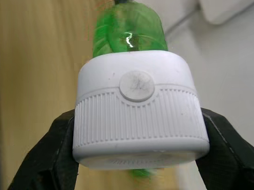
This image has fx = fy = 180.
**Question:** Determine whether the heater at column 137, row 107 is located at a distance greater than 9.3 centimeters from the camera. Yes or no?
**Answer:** no

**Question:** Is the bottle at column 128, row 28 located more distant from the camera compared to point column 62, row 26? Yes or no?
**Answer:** no

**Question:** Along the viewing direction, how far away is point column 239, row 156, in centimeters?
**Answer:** about 6.0 centimeters

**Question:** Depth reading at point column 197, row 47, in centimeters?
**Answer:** about 32.8 centimeters

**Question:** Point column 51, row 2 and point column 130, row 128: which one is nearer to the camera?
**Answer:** point column 130, row 128

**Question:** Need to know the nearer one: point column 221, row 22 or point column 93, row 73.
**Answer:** point column 93, row 73

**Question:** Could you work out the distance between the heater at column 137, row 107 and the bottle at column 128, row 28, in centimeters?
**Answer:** about 5.3 centimeters

